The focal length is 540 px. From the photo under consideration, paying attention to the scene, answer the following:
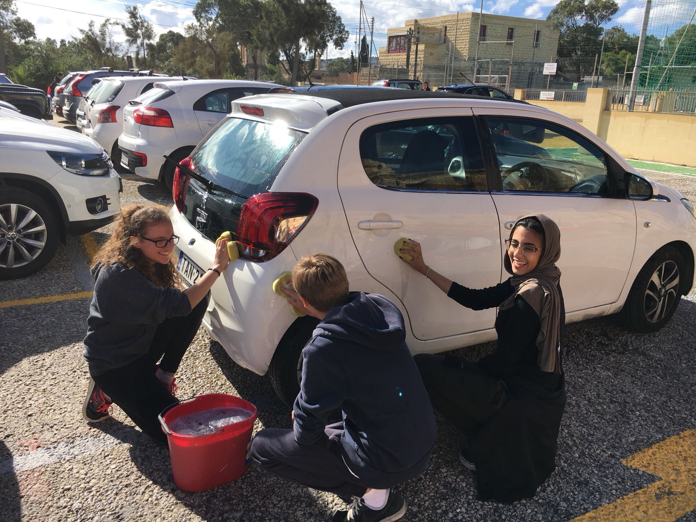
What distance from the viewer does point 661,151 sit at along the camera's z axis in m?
14.4

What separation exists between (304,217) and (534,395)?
53.8 inches

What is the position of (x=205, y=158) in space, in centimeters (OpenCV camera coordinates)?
(-87, -63, 331)

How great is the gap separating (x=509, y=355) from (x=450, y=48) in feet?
218

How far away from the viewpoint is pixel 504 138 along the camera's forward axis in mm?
3361

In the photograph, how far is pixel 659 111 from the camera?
14.9 meters

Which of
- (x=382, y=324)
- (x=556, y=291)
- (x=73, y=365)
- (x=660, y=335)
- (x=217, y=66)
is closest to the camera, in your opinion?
(x=382, y=324)

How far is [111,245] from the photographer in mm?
2633

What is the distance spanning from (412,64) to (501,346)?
64665 mm

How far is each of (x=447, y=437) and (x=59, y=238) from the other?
4.22 m

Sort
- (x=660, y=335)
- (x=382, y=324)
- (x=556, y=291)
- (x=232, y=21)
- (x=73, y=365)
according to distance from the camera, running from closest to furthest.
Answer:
(x=382, y=324) → (x=556, y=291) → (x=73, y=365) → (x=660, y=335) → (x=232, y=21)

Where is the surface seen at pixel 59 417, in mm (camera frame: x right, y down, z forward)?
(-1593, 866, 2969)

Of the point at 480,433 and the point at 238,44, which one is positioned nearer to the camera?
the point at 480,433

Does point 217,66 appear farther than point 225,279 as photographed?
Yes

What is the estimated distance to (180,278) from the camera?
10.1 feet

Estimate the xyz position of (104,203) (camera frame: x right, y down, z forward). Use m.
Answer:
(-2.44, -0.58, 5.39)

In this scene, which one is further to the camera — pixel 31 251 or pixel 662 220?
pixel 31 251

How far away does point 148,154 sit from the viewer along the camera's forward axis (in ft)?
25.3

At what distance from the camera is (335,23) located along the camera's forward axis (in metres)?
53.8

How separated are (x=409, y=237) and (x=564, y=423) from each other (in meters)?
1.40

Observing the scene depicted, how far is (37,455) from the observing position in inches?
105

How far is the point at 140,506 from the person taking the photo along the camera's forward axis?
2.37 meters

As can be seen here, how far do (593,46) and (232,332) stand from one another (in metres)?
79.7
